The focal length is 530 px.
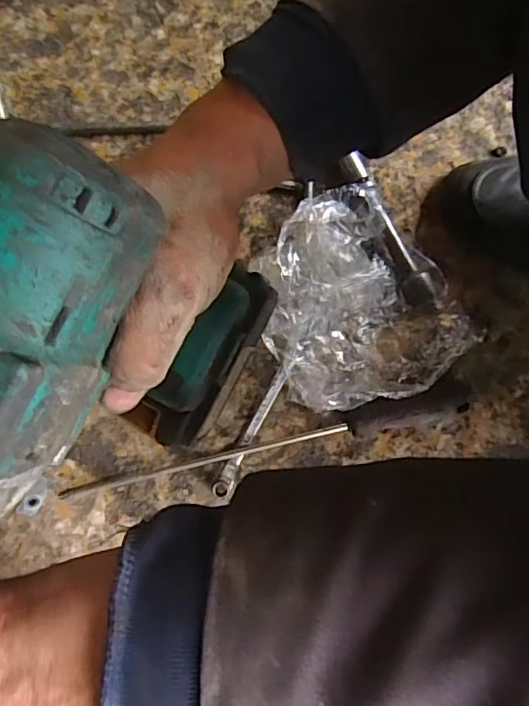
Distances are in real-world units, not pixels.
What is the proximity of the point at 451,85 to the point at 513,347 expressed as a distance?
33.0cm

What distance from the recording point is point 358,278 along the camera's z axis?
0.471 metres

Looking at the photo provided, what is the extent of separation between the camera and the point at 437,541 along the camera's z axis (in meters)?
0.184

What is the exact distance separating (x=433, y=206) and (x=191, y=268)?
39.8cm

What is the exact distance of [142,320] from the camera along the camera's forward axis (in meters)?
0.174

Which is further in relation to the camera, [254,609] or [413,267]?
[413,267]

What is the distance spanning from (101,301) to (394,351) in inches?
14.96

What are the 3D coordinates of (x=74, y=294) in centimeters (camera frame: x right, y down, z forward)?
(-4.7, -1.5, 12.6)

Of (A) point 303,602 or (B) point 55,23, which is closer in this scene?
(A) point 303,602

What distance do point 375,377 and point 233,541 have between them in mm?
302

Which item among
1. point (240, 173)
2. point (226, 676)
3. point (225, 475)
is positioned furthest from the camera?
point (225, 475)

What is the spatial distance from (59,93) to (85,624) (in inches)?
18.33

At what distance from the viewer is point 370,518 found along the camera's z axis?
0.189 m

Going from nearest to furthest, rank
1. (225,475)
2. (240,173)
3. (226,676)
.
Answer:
(226,676), (240,173), (225,475)

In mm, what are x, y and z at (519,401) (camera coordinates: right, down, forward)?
(222, 37, 506)

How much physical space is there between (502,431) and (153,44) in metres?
0.485

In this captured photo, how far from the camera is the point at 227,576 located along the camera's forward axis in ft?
0.597

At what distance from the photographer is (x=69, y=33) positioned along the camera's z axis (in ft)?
1.547

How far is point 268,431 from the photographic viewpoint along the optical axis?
0.482 metres

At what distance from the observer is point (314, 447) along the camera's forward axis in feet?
1.597

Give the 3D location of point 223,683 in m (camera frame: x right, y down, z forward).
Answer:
(-0.013, 0.094, 0.173)

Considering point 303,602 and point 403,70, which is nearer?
point 303,602

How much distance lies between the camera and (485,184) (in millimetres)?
474
